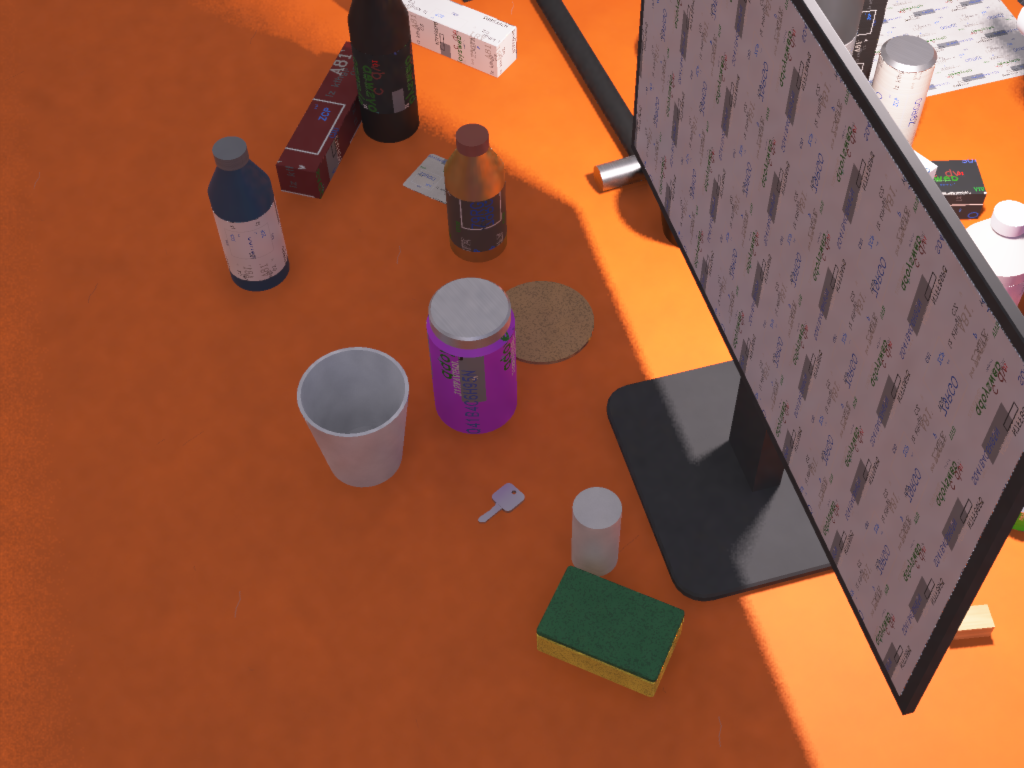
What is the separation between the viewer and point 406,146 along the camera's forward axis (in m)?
1.405

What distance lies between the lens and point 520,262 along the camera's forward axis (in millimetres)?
1305

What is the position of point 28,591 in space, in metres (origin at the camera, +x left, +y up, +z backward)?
(0.394, -0.169, -1.099)

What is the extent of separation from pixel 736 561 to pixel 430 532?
0.253 metres

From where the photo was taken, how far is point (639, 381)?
3.987 ft

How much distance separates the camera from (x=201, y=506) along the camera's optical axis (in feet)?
3.757

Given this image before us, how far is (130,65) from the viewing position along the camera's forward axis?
1492 millimetres

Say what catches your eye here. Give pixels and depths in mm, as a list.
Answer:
- bottle (247, 218): 1211 mm
- cup (353, 407): 1168 mm

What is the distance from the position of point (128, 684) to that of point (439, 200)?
0.566 metres

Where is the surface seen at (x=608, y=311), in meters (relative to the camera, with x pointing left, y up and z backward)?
(-0.091, 0.068, -1.265)

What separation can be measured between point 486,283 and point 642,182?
1.055ft

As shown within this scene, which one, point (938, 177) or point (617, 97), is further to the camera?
point (617, 97)

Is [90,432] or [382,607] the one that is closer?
[382,607]

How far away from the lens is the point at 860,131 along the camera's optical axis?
29.54 inches

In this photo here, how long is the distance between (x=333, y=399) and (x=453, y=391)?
0.105 m

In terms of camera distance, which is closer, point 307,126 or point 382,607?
point 382,607

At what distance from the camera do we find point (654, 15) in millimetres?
1063

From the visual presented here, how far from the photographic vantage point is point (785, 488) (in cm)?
113.2
